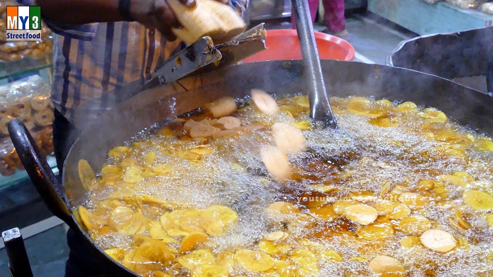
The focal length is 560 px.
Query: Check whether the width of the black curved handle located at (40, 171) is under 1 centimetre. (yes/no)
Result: no
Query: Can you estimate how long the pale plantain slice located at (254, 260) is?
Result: 5.8 centimetres
